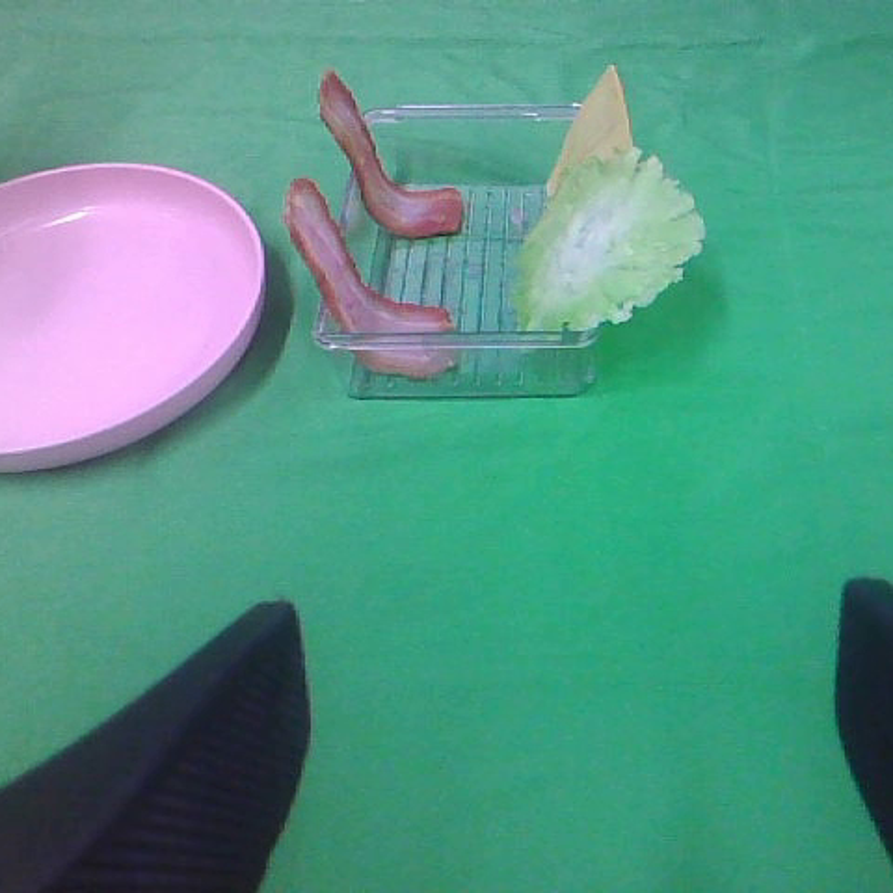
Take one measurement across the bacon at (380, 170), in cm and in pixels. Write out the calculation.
True size ≈ 9.6 cm
Edges: (320, 112), (445, 233)
Size in the image = √((445 − 320)² + (233 − 112)²) = 174 px
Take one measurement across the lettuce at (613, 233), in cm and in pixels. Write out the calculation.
True size ≈ 10.2 cm
Edges: (519, 318), (673, 180)
Size in the image = √((673 − 519)² + (318 − 180)²) = 207 px
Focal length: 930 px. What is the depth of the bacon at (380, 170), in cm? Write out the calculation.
Depth = focal length × true size ÷ size in the image = 930 × 9.6 ÷ 174 = 51.3 cm
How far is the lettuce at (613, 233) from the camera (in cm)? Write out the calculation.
Depth = focal length × true size ÷ size in the image = 930 × 10.2 ÷ 207 = 45.8 cm
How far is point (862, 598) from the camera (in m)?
0.111
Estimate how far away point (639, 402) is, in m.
0.455
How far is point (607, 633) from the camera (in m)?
0.376
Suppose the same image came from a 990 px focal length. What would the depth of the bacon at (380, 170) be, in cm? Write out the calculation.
Depth = focal length × true size ÷ size in the image = 990 × 9.6 ÷ 174 = 54.6 cm
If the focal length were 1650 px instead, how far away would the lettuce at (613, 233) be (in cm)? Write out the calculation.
Depth = focal length × true size ÷ size in the image = 1650 × 10.2 ÷ 207 = 81.3 cm
